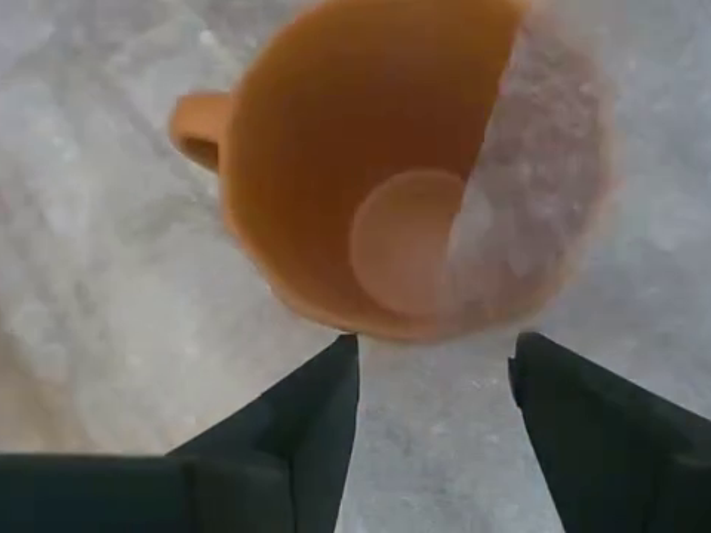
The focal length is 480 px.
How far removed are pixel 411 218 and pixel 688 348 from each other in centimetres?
11.4

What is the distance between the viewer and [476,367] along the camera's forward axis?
0.179 meters

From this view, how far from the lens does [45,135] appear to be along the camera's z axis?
237mm

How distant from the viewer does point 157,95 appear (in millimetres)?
231

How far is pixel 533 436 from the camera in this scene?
92mm

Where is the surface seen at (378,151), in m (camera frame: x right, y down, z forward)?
(0.009, -0.043, 0.180)

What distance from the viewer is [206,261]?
209mm

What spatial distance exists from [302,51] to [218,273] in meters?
0.106

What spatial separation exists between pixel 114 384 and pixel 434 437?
0.133 m

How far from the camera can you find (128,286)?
0.213m

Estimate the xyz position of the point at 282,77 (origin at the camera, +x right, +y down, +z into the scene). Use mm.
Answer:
(-20, -52, 133)

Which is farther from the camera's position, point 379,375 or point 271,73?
point 379,375

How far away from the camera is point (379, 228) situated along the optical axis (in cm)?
19.7

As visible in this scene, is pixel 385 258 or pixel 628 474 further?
pixel 385 258

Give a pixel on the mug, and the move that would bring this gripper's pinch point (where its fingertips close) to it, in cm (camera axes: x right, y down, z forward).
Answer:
(390, 163), offset (-0.5, -6.0, 8.1)

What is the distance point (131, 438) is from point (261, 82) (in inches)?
5.98

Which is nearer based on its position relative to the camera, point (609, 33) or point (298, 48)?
point (298, 48)

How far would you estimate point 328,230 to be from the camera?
0.182 m
